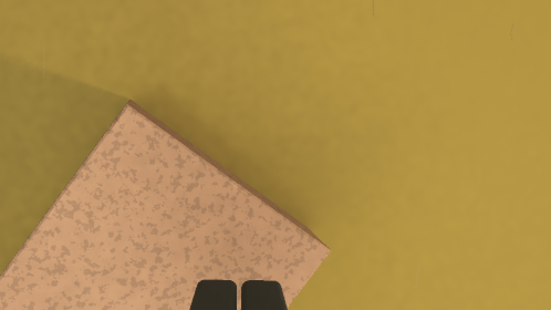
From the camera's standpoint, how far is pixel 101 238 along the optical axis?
16.3 cm

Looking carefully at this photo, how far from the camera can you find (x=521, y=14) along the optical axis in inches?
8.69

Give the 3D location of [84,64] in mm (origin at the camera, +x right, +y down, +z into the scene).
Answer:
(-70, -33, 180)

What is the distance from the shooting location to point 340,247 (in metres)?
0.218

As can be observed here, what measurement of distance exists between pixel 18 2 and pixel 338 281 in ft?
0.554

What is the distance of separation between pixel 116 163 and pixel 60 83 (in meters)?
0.044

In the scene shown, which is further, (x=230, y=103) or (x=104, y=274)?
(x=230, y=103)

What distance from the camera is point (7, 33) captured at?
172mm

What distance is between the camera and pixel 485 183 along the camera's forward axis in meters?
0.231

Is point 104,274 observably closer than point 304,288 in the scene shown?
Yes

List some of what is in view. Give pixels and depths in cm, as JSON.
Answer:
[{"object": "box", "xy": [143, 249], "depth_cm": 16.7}]

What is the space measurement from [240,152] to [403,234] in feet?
0.275

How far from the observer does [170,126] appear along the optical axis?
19.2 centimetres

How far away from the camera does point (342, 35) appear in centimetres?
20.3

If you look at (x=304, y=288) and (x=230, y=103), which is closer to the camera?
(x=230, y=103)

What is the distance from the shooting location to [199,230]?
0.560 ft

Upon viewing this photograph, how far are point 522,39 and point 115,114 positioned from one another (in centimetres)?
17.5

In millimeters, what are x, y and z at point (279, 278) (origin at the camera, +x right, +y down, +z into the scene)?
(1, 45, 181)
